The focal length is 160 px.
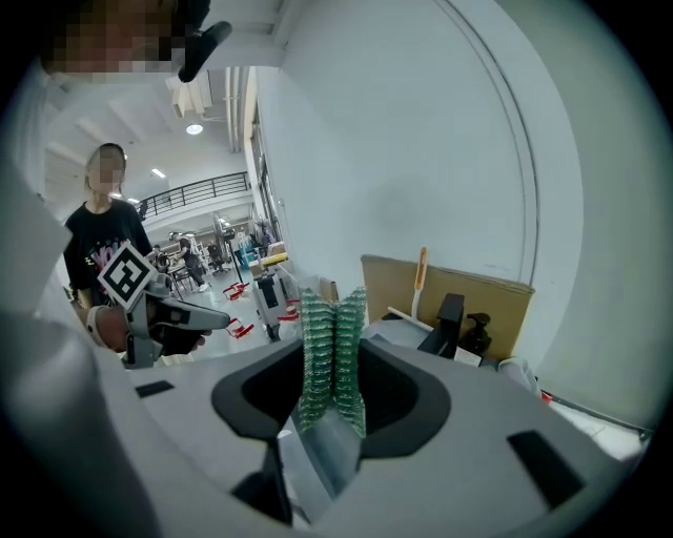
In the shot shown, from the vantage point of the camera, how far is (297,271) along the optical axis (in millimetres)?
1895

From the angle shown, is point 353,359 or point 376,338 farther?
point 376,338

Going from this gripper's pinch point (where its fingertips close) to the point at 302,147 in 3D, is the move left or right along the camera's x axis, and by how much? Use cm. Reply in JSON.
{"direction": "left", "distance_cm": 23.6}

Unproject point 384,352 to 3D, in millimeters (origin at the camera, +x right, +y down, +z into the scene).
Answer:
(27, 50, 79)

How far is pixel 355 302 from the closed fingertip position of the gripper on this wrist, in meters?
0.033

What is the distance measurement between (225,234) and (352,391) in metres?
2.542

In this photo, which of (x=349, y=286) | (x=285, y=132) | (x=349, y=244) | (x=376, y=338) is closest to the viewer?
(x=376, y=338)

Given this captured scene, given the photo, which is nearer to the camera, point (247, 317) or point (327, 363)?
point (327, 363)

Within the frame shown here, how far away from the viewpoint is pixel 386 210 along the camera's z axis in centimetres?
54.1

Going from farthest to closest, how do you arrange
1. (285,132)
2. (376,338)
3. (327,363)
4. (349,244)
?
(285,132)
(349,244)
(376,338)
(327,363)

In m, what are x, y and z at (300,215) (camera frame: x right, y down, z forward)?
(-0.312, -0.407, 1.300)

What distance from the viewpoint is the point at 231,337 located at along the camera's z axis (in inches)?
31.18

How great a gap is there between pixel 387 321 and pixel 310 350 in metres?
0.519

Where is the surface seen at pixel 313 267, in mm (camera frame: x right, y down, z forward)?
(-197, 34, 1349)

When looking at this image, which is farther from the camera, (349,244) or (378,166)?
(349,244)

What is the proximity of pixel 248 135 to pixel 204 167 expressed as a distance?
1.576 m

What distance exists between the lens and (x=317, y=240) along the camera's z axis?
1.134 m

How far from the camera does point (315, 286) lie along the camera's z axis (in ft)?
4.113

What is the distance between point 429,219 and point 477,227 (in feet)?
0.451

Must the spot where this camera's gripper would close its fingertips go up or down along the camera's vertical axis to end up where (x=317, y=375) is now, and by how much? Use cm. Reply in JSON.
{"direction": "down", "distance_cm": 2.2}

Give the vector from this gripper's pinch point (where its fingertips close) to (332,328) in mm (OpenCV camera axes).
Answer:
(4, -8, -3)

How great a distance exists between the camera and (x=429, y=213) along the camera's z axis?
1.338 feet

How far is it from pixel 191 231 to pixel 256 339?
4.743 meters

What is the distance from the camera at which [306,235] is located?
1289mm

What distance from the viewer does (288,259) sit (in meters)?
2.023

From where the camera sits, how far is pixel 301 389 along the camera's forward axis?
0.094 meters

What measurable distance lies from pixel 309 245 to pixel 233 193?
14.040ft
